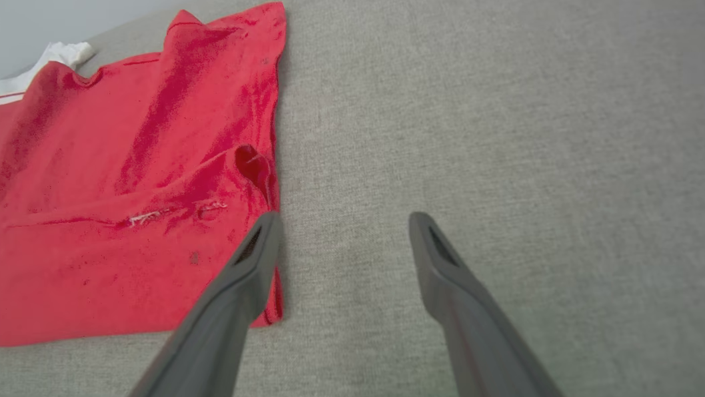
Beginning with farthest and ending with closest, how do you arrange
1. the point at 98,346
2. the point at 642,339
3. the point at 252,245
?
the point at 98,346, the point at 642,339, the point at 252,245

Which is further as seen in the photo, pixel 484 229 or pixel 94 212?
pixel 94 212

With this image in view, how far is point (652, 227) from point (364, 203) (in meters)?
0.124

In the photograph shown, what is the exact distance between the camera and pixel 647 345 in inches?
4.75

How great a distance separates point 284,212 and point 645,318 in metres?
0.163

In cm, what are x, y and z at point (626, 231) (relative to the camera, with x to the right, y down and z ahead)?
(11.6, 1.4, 13.8)

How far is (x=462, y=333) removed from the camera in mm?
70

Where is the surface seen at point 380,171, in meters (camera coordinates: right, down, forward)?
(0.015, -0.014, 0.173)

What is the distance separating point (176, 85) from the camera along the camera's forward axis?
9.22 inches

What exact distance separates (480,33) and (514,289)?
156 millimetres

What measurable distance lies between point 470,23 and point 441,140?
0.308ft

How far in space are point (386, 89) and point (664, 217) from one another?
0.147 metres

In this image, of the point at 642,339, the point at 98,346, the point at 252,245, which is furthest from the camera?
the point at 98,346

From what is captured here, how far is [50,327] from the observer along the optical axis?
17.8 centimetres

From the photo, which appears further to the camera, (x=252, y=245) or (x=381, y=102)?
(x=381, y=102)

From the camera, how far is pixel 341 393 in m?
0.136

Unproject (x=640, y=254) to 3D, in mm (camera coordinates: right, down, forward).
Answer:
(118, 23, 133)

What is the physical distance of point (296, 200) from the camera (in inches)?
6.92

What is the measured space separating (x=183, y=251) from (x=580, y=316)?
0.188m

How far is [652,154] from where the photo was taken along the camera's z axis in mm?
149

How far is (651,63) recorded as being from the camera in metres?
0.171

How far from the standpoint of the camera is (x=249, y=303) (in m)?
0.079

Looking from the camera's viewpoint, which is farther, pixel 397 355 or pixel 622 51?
pixel 622 51
